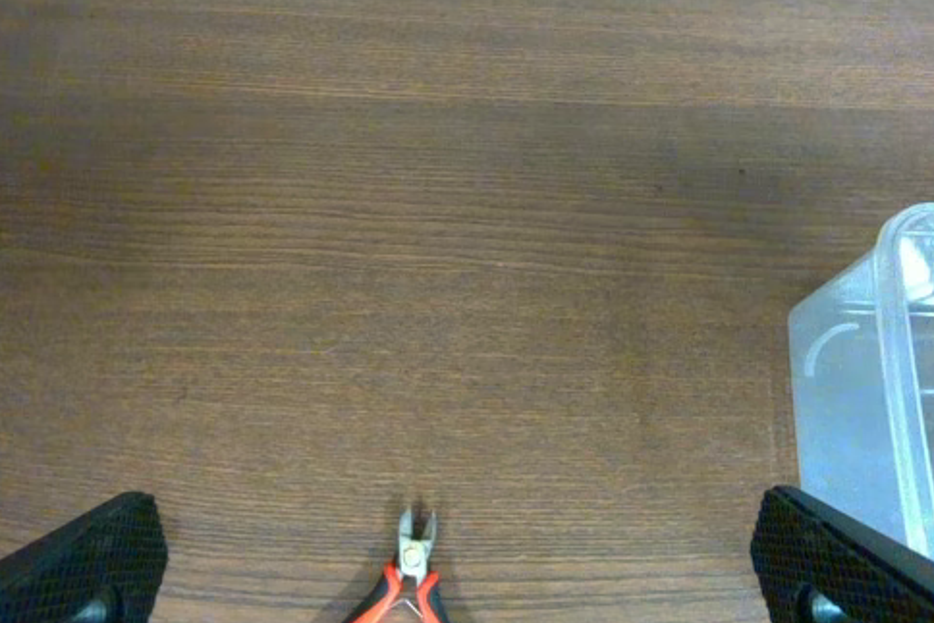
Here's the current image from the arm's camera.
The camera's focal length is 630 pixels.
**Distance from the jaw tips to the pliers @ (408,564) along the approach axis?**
Approx. 0.127 metres

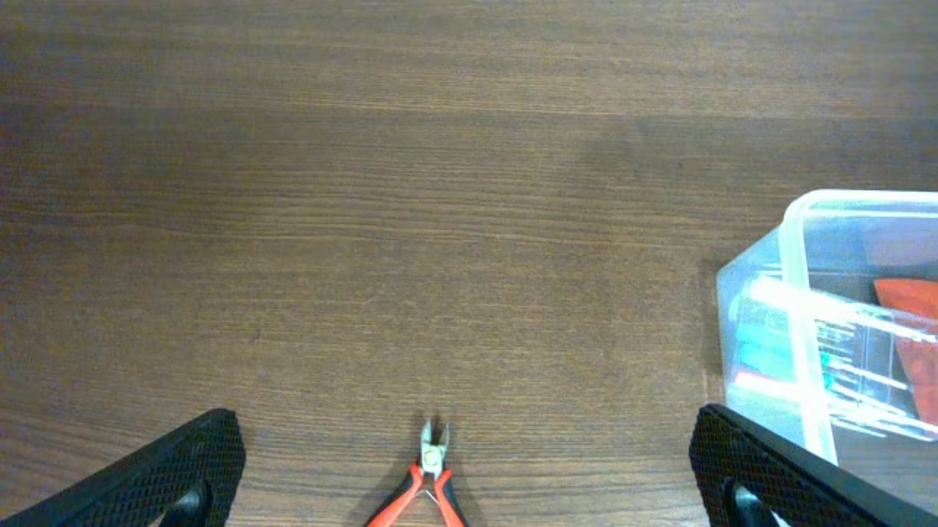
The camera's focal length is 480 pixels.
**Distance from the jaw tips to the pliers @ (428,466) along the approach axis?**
Approx. 0.127 metres

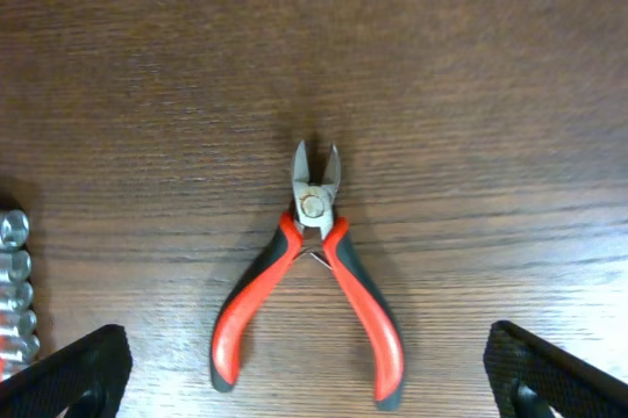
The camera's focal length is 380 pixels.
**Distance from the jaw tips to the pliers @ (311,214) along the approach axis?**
Approx. 0.048 metres

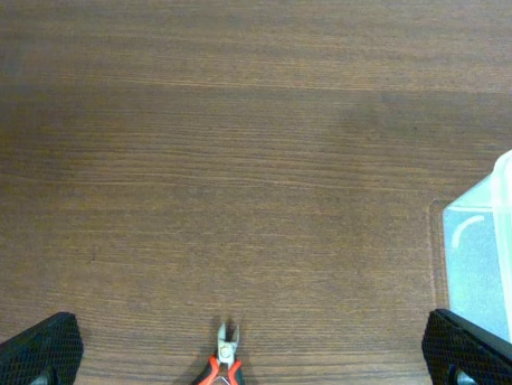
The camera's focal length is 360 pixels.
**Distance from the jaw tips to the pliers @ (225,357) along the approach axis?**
Approx. 0.126 metres

